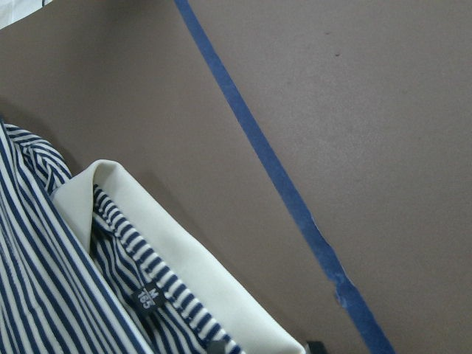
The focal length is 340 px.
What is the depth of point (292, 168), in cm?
20.3
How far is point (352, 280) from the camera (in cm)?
17.0
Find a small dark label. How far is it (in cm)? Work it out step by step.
Pixel: (150, 298)
Endpoints: (136, 306), (161, 290)
Span in pixels = √((161 - 136)² + (306 - 290)²) = 30 px
Physical span ≈ 1.6 cm
Distance from the camera = focal length · physical span / span in pixels = 340 · 1.6 / 30 = 18.1 cm
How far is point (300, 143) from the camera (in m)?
0.208
